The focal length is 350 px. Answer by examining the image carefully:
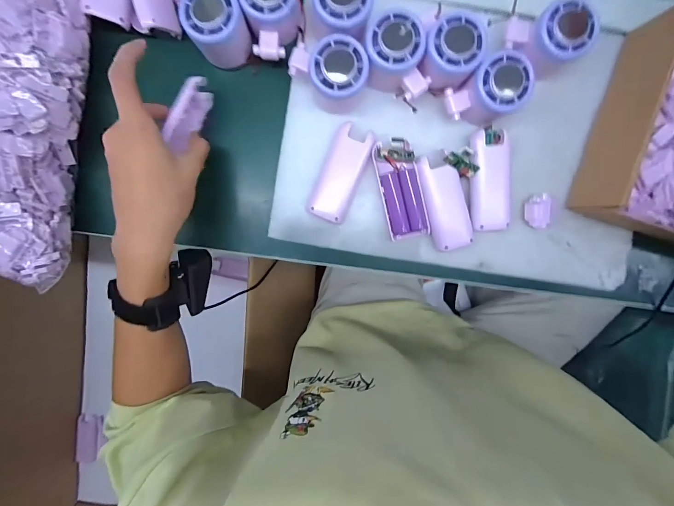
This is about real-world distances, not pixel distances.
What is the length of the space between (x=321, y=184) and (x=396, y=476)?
0.271 metres

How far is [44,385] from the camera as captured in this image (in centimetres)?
61.9

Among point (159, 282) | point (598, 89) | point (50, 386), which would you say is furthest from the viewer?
point (50, 386)

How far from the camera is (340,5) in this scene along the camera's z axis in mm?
312

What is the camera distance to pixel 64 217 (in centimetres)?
35.5

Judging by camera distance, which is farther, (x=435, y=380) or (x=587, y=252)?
(x=587, y=252)

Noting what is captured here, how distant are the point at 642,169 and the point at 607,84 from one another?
9.9cm

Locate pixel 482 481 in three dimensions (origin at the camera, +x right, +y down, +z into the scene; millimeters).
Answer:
(89, 139, 210)

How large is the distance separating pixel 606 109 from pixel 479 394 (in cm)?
32.1

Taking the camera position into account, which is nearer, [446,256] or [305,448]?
[305,448]

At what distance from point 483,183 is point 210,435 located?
36.2cm

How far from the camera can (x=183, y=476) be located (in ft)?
0.830

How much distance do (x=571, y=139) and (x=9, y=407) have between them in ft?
2.931

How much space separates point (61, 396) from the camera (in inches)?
25.58

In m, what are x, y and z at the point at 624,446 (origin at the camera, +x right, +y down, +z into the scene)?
(0.206, 0.139, 0.247)

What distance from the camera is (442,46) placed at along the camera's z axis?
0.317 m

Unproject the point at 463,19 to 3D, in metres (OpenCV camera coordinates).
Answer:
(0.116, -0.215, 0.318)

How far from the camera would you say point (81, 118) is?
13.99 inches

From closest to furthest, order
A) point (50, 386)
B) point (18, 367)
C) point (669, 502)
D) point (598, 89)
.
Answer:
point (669, 502) → point (598, 89) → point (18, 367) → point (50, 386)

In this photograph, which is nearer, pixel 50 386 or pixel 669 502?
pixel 669 502

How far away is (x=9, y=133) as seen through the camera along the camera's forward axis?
0.310 meters

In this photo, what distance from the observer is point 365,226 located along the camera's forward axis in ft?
1.258

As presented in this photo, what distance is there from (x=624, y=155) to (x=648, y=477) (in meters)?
0.261
